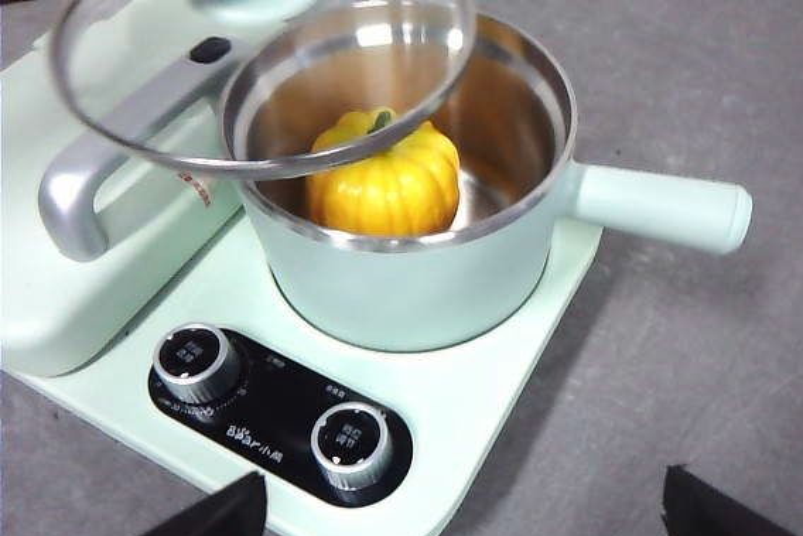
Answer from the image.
The pumpkin located at [383, 178] is located 22.1 centimetres from the end effector's fingertips.
